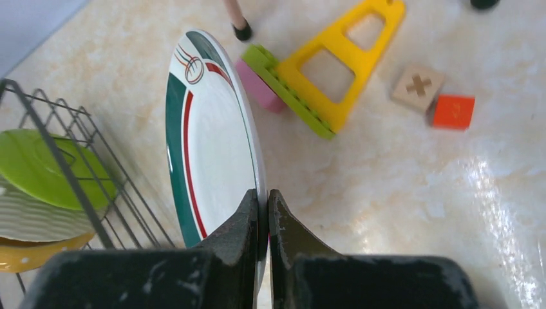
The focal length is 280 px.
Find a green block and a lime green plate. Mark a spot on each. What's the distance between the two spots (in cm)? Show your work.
Green block: pixel (258, 58), depth ≈ 28.9 cm
Lime green plate: pixel (29, 167), depth ≈ 31.7 cm
Difference across the image ≈ 28.9 cm
Depth difference = 31.7 − 28.9 = 2.8 cm
Distance = √(difference across the image² + depth difference²) = √(28.9² + 2.8²) = 29.0 cm
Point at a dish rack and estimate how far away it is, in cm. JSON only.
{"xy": [129, 228], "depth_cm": 41.0}
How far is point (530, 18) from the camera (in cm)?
21.5
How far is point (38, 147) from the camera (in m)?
0.34
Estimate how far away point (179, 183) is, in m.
0.25
